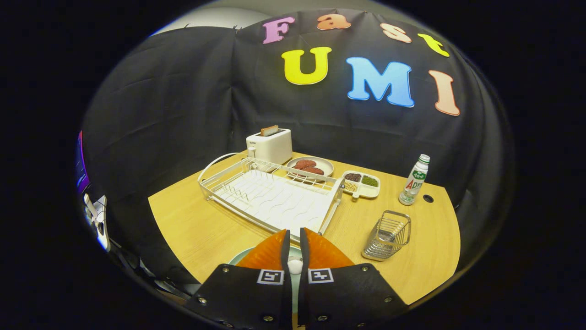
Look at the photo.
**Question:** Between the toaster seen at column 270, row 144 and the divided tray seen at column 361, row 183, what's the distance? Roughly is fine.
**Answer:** 40 cm

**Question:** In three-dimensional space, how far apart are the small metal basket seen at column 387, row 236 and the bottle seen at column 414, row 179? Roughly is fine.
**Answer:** 23 cm

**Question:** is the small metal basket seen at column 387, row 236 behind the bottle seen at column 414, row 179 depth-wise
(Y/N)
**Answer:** N

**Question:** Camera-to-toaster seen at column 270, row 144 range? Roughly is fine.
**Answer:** 59 cm

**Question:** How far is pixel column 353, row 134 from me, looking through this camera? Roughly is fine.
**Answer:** 75 cm

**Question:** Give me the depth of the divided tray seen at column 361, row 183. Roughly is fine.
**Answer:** 54 cm

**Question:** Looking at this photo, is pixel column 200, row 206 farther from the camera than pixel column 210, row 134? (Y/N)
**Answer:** N

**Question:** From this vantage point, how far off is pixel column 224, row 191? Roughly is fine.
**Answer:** 48 cm

